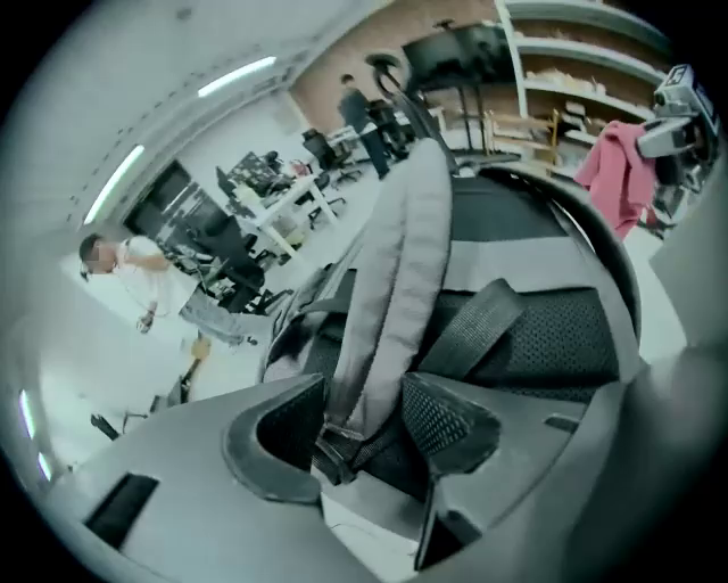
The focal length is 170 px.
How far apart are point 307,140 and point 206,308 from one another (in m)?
3.34

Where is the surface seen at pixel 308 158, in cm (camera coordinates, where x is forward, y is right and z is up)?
(388.0, -156.5, 360.2)

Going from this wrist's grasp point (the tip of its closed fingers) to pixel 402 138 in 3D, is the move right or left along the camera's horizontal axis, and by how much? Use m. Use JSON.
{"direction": "right", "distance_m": 0.511}

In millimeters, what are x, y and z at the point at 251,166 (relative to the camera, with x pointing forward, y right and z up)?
(955, -831, 907)

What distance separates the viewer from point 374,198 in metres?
2.30

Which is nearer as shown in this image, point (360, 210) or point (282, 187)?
point (282, 187)

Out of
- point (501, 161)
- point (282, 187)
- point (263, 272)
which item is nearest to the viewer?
point (501, 161)

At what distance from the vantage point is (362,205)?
2.31 m

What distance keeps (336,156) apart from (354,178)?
2.062 feet

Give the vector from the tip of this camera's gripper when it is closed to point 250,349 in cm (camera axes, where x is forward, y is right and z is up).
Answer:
(145.6, -122.2, -55.1)

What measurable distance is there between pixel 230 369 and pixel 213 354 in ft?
2.08

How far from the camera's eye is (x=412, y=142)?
2.18m

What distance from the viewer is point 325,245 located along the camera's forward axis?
82.32 inches

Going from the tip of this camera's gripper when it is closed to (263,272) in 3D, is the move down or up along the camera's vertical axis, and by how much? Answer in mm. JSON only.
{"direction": "up", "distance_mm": 238}

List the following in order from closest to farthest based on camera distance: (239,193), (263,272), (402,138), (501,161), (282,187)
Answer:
(501,161)
(239,193)
(282,187)
(263,272)
(402,138)

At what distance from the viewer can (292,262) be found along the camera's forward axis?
2.18 metres

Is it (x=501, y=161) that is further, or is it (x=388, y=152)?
(x=388, y=152)

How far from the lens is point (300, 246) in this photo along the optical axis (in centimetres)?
232.8

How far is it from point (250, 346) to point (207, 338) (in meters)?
1.25

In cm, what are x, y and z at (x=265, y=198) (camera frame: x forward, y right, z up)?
(121.0, -83.5, 76.9)

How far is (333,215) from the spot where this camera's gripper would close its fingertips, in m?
1.66

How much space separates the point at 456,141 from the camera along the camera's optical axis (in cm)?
202.7

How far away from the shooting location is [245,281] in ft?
4.31

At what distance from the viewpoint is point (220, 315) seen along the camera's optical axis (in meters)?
1.05

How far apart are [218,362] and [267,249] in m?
1.82

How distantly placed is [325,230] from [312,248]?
1.131 ft

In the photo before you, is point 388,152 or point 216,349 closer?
point 216,349
